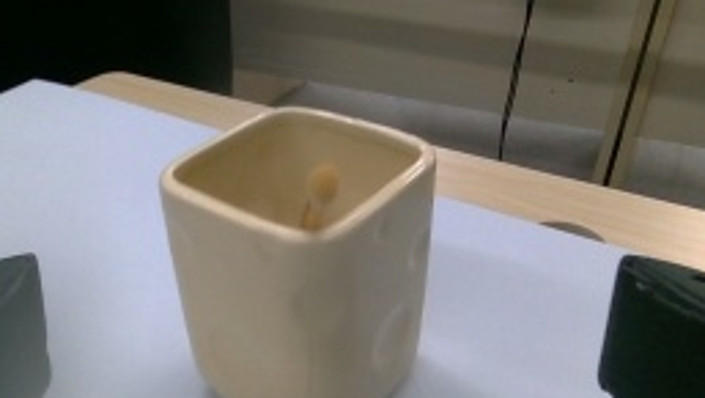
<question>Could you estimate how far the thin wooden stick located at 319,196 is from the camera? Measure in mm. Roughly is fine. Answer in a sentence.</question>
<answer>The estimated depth of the thin wooden stick located at 319,196 from the camera is 262 millimetres.</answer>
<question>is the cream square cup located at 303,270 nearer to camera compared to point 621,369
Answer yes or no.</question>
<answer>no</answer>
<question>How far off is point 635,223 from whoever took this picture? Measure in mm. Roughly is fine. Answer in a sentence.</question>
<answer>Point 635,223 sits 419 millimetres from the camera.</answer>
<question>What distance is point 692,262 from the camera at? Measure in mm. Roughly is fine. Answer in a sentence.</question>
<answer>The picture puts point 692,262 at a depth of 382 millimetres.</answer>
